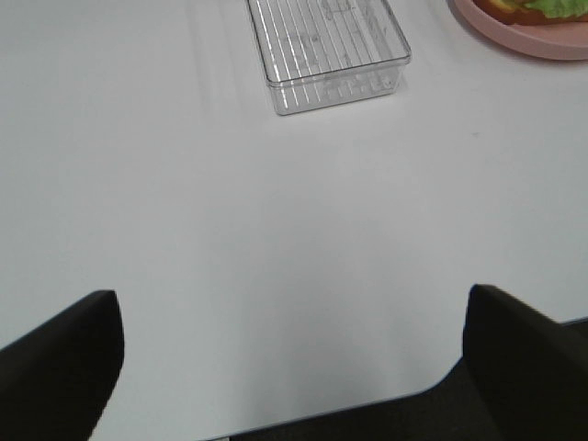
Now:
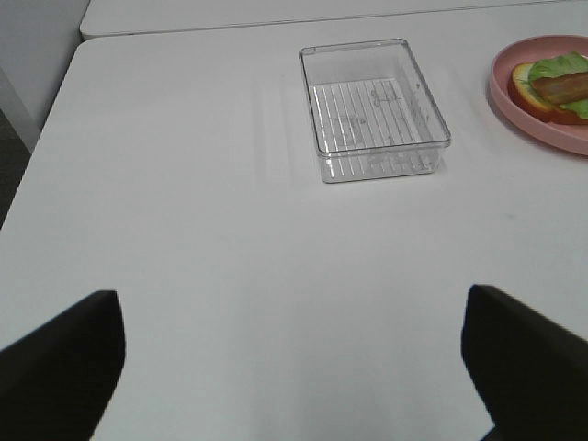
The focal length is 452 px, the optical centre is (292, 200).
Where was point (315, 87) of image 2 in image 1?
[258, 1]
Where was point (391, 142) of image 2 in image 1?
[348, 62]
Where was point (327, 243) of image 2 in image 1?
[287, 183]
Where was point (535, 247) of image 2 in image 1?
[500, 165]
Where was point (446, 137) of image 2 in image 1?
[406, 52]
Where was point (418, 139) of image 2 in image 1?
[376, 55]
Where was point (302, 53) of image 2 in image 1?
out of view
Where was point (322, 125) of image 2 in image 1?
[270, 46]
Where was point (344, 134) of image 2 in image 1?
[296, 56]
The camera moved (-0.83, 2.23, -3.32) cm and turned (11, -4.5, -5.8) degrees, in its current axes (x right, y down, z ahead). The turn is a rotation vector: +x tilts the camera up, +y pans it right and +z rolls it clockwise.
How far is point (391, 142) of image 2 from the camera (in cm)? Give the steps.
Same point in image 1: (348, 62)
Lens distortion: small
Without the rotation = (348, 62) rotated by (-11, 4.5, 5.8) degrees = (391, 159)
Parallax in y = 159 - 142 = 17 px
Pixels from centre = 159 - 200 = -41 px
Depth = (focal length · move down - pixels from centre · move ahead) / parallax = (452 · 2.23 - (-41) · (-3.32)) / 17 = (1007.96 - 136.12) / 17 = 871.84 / 17 = 51.3 cm
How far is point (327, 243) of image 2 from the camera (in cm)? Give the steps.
Same point in image 1: (287, 183)
Lens distortion: small
Without the rotation = (287, 183) rotated by (-11, 4.5, 5.8) degrees = (320, 272)
Parallax in y = 272 - 243 = 29 px
Pixels from centre = 272 - 200 = 72 px
Depth = (focal length · move down - pixels from centre · move ahead) / parallax = (452 · 2.23 - 72 · (-3.32)) / 29 = (1007.96 - (-239.04)) / 29 = 1247 / 29 = 43.0 cm
